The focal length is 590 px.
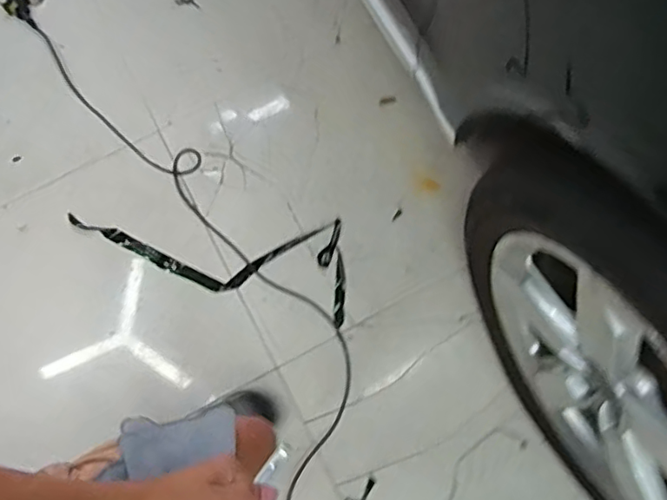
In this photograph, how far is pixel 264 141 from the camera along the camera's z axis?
4.363 ft

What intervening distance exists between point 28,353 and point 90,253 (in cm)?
24.5

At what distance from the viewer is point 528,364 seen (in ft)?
3.638

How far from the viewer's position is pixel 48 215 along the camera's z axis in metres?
1.288

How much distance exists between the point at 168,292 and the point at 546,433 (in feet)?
2.685

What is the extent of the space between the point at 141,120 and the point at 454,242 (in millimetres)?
764

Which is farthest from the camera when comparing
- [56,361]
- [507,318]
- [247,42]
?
[247,42]

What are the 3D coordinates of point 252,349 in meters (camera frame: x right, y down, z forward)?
(-0.171, 0.207, 1.237)

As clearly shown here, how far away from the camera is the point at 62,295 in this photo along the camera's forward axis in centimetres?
126.8

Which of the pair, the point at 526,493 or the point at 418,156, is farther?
the point at 418,156

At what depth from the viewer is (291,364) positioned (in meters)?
1.229

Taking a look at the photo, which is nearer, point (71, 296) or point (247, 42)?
point (71, 296)

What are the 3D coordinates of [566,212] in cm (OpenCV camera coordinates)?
(30.3, -5.0, 77.3)

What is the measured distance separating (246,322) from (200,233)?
22.1 centimetres

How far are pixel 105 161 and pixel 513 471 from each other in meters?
1.089

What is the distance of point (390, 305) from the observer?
4.134 ft

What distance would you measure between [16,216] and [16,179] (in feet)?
0.290

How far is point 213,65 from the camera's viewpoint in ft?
4.501

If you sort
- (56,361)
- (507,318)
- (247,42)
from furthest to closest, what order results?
(247,42), (56,361), (507,318)

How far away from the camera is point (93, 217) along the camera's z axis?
1290 millimetres

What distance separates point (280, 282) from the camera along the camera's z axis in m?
1.268

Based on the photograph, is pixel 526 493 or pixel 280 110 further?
pixel 280 110

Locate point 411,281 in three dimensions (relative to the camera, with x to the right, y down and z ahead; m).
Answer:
(0.166, 0.067, 1.274)
